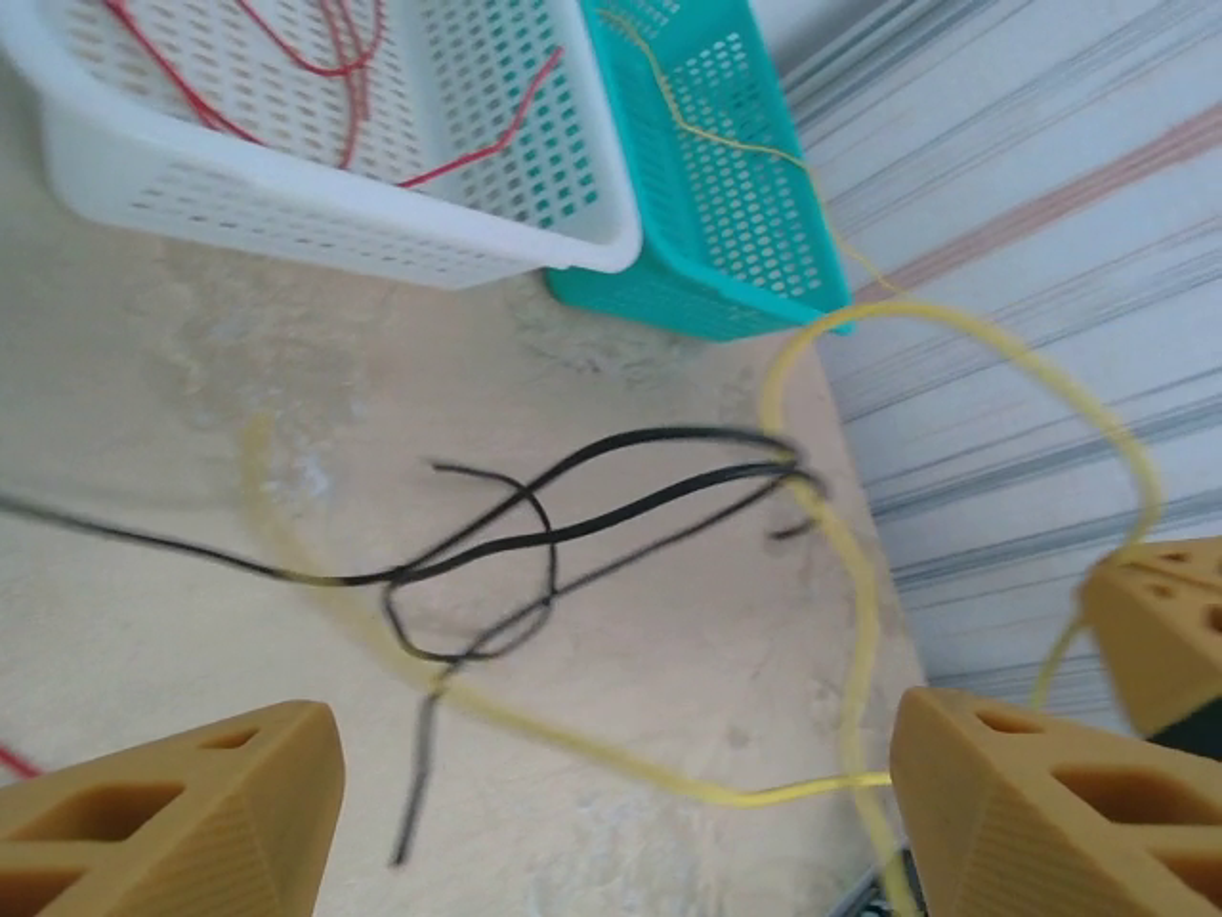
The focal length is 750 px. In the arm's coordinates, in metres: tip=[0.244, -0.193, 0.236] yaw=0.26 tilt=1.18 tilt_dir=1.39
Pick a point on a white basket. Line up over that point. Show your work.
White basket: at (422, 75)
Going straight down, the gripper lands at: (93, 817)
Offset right in the image ≈ 0.040 m
Offset up in the image ≈ 0.401 m
Image right, in the arm's axes = (cos(yaw), sin(yaw)) = (cos(0.26), sin(0.26)) = (0.966, 0.257)
Image up, in the arm's axes = (-sin(yaw), cos(yaw)) = (-0.257, 0.966)
Move = offset right × image right + offset up × image up = 0.040 × (0.966, 0.257) + 0.401 × (-0.257, 0.966) = (-0.064, 0.398) m
New position = tip + move = (0.244, -0.193) + (-0.064, 0.398) = (0.180, 0.205) m
Length of the move = √((-0.064)² + 0.398²) = 0.403 m
Lined up before the move (within 0.02 m)? 0.403 ≥ 0.02, so no
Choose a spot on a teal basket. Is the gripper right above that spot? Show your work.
Teal basket: at (722, 277)
Going straight down, the gripper lands at: (93, 817)
Offset right in the image ≈ 0.203 m
Offset up in the image ≈ 0.289 m
Image right, in the arm's axes = (cos(yaw), sin(yaw)) = (cos(0.26), sin(0.26)) = (0.966, 0.257)
Image up, in the arm's axes = (-sin(yaw), cos(yaw)) = (-0.257, 0.966)
Move = offset right × image right + offset up × image up = 0.203 × (0.966, 0.257) + 0.289 × (-0.257, 0.966) = (0.122, 0.331) m
New position = tip + move = (0.244, -0.193) + (0.122, 0.331) = (0.366, 0.138) m
Length of the move = √(0.122² + 0.331²) = 0.353 m
Lined up (within 0.02 m)? 0.353 ≥ 0.02, so no
